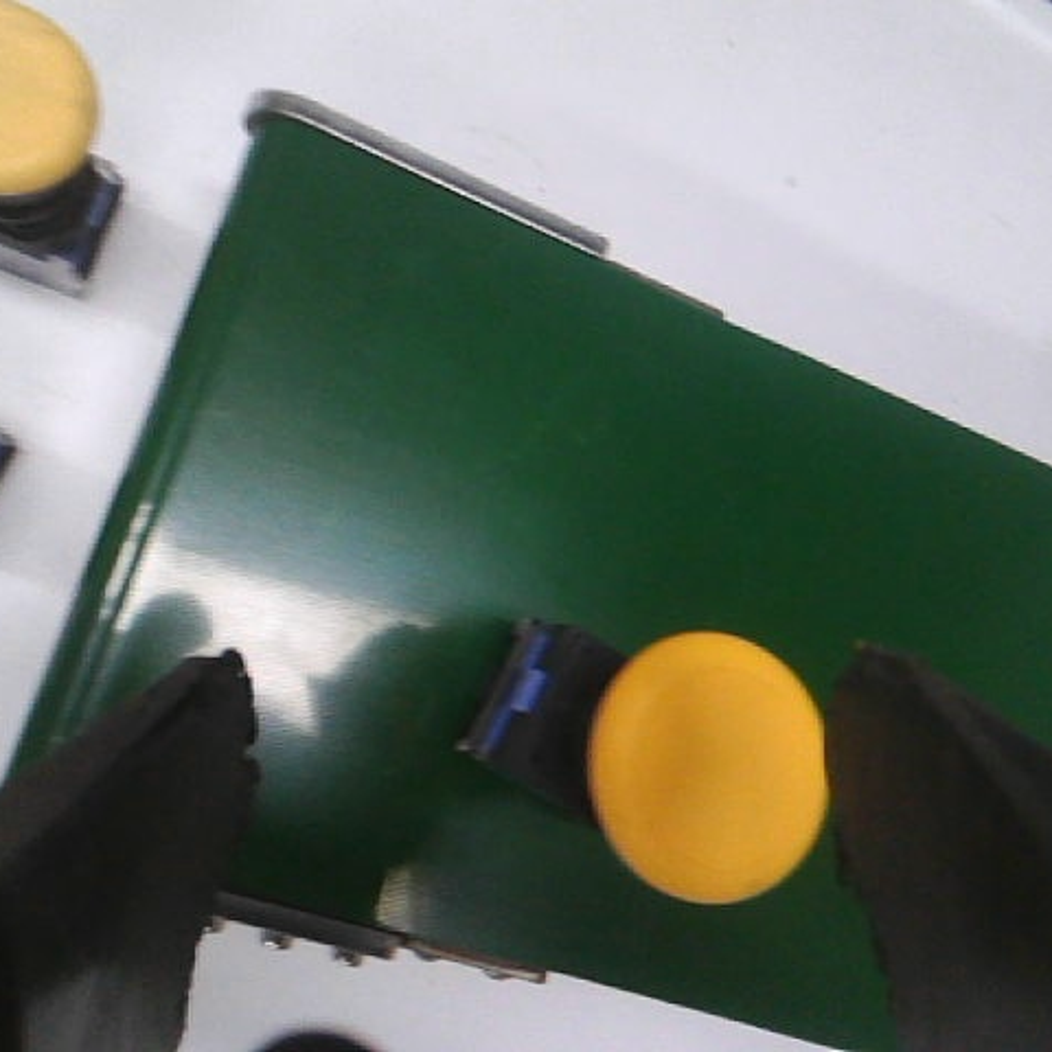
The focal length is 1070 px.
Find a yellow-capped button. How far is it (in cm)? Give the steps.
Location: (709, 787)
Edge pixels: (694, 634), (719, 900)
Span in the image = √((719 − 694)² + (900 − 634)²) = 267 px
Real span ≈ 3.8 cm
Depth = focal length × real span / span in the image = 1070 × 3.8 / 267 = 15.2 cm
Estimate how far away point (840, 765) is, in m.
0.123
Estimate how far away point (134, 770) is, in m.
0.094
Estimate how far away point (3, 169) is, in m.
0.202
